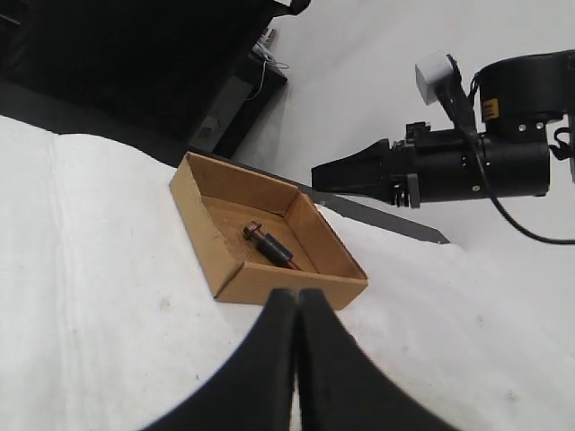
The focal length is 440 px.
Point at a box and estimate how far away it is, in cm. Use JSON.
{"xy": [216, 242], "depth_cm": 34.2}
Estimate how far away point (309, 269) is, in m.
0.456
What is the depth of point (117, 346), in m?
0.255
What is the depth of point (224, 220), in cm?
44.0
